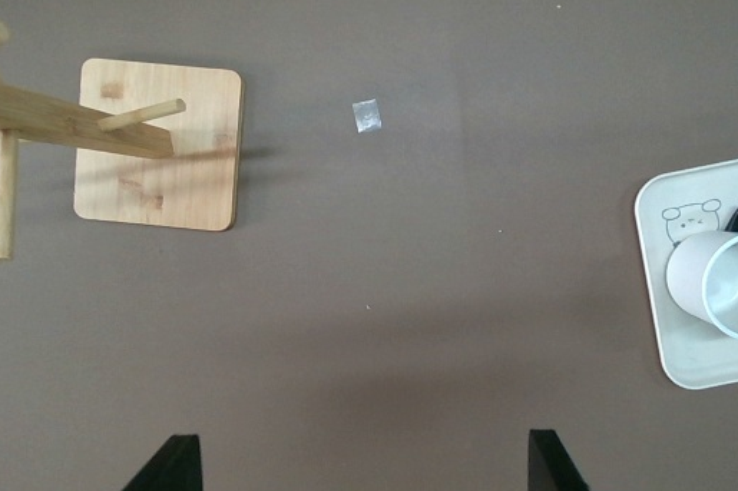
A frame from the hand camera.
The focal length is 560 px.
1. Forward gap along the gripper's pointing direction between gripper tips and the small pale scrap seen at 364,110? Answer in m.
0.405 meters
2. Should the TCP slide left or right to align with the small pale scrap seen at 364,110?
left
